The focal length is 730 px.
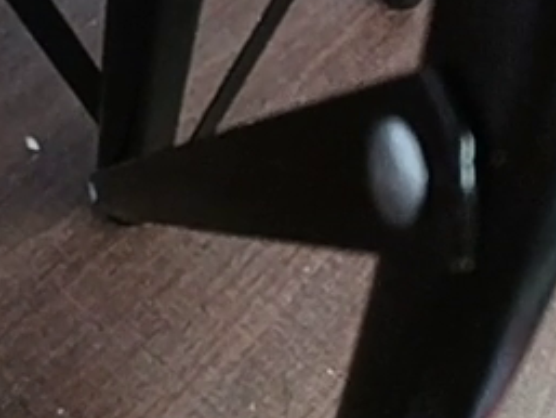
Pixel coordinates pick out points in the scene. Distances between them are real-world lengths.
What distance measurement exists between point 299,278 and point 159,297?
41mm

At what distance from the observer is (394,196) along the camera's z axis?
2.03 inches

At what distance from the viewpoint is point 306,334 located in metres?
0.20

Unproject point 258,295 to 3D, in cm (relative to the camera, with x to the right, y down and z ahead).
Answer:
(-0.5, 2.4, 20.2)

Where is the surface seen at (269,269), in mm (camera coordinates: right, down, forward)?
(-2, 17, 207)

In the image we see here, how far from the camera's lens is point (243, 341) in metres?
0.19

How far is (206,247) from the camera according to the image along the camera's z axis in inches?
8.09

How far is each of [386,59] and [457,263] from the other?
219 mm

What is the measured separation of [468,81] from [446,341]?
2.0 cm

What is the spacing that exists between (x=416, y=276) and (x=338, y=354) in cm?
14.9

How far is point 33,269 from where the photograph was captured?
189 mm

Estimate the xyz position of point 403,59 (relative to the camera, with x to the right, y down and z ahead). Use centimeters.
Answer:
(4.7, -5.4, 26.2)

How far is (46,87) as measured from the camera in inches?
8.62

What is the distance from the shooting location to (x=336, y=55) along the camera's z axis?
25.6 cm

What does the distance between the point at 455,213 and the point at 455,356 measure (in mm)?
13

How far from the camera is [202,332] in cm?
19.2

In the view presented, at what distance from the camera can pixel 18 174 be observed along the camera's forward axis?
20.2 cm
